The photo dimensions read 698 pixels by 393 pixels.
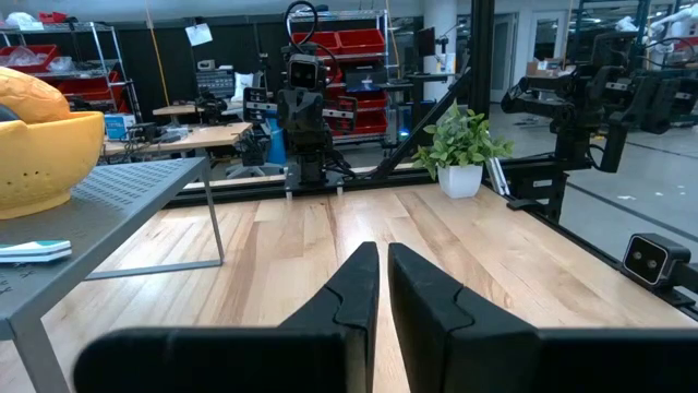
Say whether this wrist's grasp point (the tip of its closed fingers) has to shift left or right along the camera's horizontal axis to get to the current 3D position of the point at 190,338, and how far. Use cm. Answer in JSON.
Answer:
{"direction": "left", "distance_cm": 2.6}

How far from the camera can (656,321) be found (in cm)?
34.2

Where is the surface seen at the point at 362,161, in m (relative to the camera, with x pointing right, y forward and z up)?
(0.129, 4.283, 0.469)

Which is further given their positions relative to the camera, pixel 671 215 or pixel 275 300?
pixel 671 215

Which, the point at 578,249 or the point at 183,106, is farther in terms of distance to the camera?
the point at 183,106

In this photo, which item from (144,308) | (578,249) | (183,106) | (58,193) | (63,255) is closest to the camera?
(63,255)

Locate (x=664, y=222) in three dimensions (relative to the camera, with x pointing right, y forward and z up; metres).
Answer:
(2.139, 2.387, -0.152)

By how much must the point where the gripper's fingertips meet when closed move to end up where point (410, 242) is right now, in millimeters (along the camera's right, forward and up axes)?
(77, 417, -45)

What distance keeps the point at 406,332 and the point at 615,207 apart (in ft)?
10.659

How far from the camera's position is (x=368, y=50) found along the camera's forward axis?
439.2 centimetres

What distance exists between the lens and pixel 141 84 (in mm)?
4477

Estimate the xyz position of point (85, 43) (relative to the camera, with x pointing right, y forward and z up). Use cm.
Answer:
(-319.1, 418.4, 187.7)

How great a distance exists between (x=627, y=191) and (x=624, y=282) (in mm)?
3243

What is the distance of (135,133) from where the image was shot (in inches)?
78.24

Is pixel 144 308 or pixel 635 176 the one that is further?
pixel 635 176

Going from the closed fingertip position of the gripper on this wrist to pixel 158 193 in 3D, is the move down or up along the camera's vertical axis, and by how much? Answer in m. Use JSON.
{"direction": "up", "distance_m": 0.025}

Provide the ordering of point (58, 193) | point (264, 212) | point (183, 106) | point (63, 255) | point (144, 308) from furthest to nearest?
point (183, 106) → point (264, 212) → point (144, 308) → point (58, 193) → point (63, 255)

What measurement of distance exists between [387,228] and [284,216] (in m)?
0.197

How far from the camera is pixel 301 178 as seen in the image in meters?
0.757

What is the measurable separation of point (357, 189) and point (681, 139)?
5.653 metres

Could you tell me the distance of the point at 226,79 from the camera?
453.0 centimetres

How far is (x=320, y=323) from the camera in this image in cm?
6.0

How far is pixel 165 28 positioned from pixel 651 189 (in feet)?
17.957

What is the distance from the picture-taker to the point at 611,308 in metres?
0.363

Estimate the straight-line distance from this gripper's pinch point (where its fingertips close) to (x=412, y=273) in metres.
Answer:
0.028

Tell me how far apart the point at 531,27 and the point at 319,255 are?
543.4cm

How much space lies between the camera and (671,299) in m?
0.365
